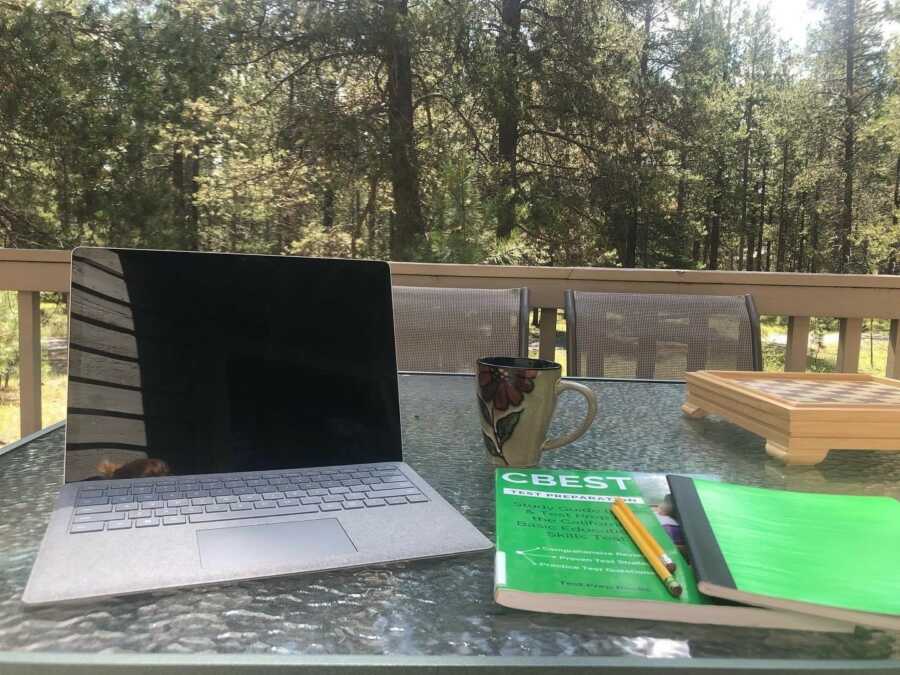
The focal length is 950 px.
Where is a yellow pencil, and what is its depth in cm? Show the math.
Pixel: (647, 552)
Edge pixels: (613, 504), (679, 595)
Apparent size = sqrt((679 - 613)**2 + (595 - 504)**2) = 112 px
Real size ~ 7.9 cm
Distance from the camera = focal length * real size / apparent size = 950 * 7.9 / 112 = 67.0 cm
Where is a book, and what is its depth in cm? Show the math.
Pixel: (599, 556)
Edge pixels: (497, 514), (848, 631)
Apparent size = sqrt((848 - 497)**2 + (631 - 514)**2) = 370 px
Real size ~ 26.0 cm
Distance from the camera = focal length * real size / apparent size = 950 * 26.0 / 370 = 66.8 cm
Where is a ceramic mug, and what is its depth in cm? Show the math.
Pixel: (523, 408)
Edge pixels: (517, 358), (531, 465)
Apparent size = sqrt((531 - 517)**2 + (465 - 358)**2) = 108 px
Real size ~ 10.4 cm
Distance from the camera = focal length * real size / apparent size = 950 * 10.4 / 108 = 91.5 cm
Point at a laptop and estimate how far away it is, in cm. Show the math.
Pixel: (231, 428)
Edge pixels: (67, 432), (399, 424)
Apparent size = sqrt((399 - 67)**2 + (432 - 424)**2) = 332 px
Real size ~ 29.5 cm
Distance from the camera = focal length * real size / apparent size = 950 * 29.5 / 332 = 84.4 cm
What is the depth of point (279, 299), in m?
0.91
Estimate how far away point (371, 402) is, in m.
0.93
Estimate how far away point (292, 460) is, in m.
0.88
